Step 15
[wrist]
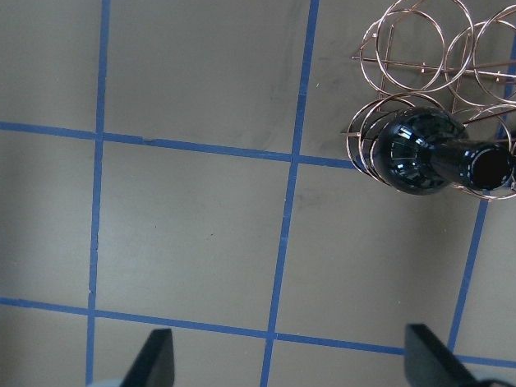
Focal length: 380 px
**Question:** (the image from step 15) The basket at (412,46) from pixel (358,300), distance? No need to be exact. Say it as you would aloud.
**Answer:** thirty-two centimetres

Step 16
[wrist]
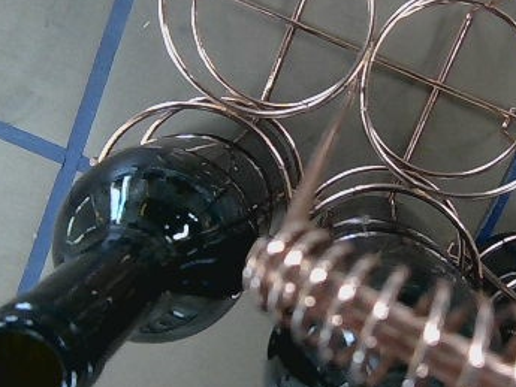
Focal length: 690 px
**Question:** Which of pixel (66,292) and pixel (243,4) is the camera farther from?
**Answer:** pixel (243,4)

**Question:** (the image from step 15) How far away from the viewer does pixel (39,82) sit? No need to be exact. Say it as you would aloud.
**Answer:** forty-seven centimetres

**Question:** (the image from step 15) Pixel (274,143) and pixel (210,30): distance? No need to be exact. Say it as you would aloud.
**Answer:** fifteen centimetres

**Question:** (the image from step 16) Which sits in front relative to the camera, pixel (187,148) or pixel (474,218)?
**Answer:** pixel (187,148)

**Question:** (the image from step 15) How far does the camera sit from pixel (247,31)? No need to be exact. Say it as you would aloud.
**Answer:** forty-four centimetres

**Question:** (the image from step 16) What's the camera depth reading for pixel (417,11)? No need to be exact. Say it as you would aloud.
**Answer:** thirty-seven centimetres

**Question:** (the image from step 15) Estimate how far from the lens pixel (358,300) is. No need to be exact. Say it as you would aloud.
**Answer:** fifty centimetres

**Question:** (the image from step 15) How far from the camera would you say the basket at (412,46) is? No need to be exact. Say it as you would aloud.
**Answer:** forty-four centimetres

